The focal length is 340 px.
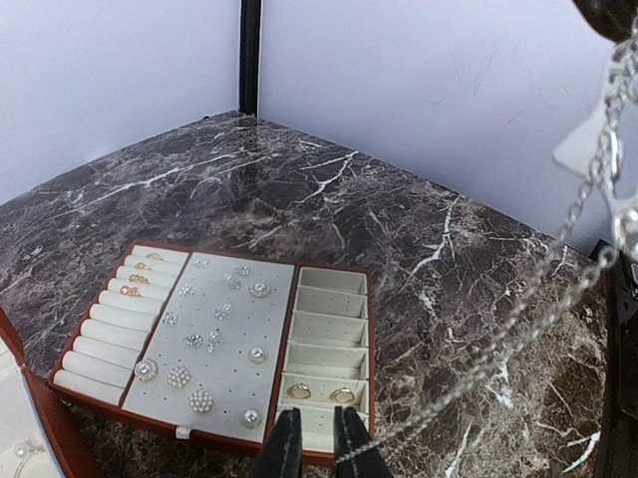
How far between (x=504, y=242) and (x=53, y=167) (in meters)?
0.656

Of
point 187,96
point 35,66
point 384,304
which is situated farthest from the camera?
point 187,96

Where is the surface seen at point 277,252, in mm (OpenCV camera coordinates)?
(-31, 11, 323)

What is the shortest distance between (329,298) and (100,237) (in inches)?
9.88

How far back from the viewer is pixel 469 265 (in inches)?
12.90

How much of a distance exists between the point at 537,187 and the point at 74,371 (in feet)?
1.916

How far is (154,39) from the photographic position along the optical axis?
1.551ft

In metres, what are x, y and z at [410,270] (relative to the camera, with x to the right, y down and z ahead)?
(0.095, 0.028, 0.316)

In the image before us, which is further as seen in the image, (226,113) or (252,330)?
(226,113)

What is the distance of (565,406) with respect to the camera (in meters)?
0.198

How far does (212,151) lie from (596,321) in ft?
1.802

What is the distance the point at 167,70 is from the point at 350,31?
0.328 metres

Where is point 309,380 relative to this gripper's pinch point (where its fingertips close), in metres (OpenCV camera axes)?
(-0.003, 0.032, 0.105)

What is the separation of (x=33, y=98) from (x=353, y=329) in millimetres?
525

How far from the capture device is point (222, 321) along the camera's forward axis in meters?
0.228

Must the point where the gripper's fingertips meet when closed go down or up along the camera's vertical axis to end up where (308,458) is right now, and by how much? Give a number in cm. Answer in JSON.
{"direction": "down", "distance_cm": 6.7}

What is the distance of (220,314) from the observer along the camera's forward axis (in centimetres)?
22.9

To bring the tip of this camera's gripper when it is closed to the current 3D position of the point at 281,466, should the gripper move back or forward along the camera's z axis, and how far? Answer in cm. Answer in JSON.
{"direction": "back", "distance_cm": 3.1}

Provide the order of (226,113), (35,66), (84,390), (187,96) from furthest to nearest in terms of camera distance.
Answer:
(226,113) > (187,96) > (35,66) > (84,390)

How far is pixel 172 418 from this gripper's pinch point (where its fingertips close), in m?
0.119

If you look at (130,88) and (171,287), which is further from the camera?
(130,88)

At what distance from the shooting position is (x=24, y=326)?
0.219 meters

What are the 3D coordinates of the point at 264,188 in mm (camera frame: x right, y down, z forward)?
(-56, -64, 414)

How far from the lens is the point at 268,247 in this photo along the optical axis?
32.8cm

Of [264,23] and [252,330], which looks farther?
[264,23]

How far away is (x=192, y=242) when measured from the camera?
1.065 ft

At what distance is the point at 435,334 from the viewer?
0.848ft
